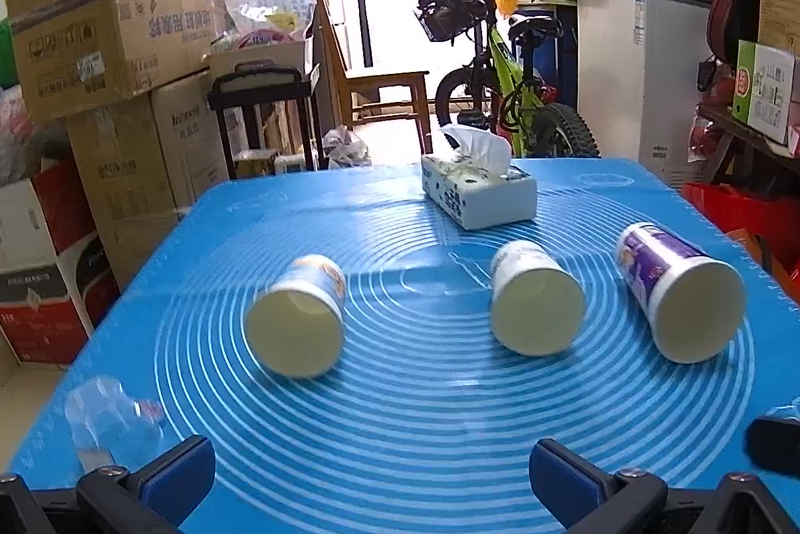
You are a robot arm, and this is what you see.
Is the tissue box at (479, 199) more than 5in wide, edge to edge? no
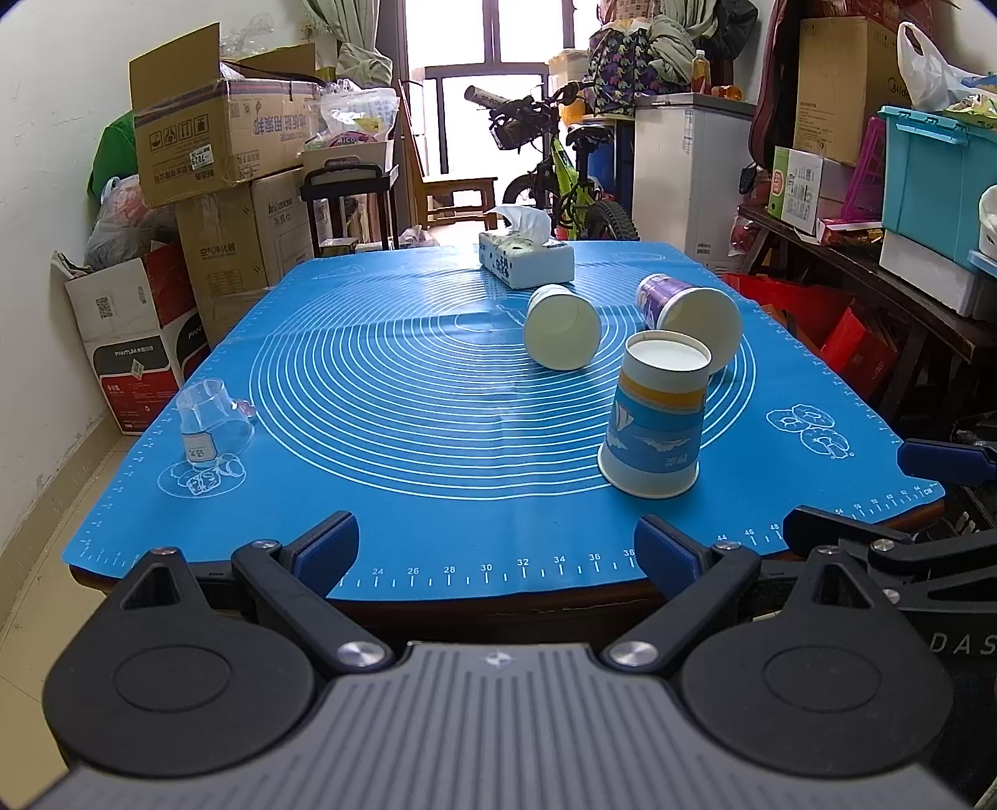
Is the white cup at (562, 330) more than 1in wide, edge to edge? yes
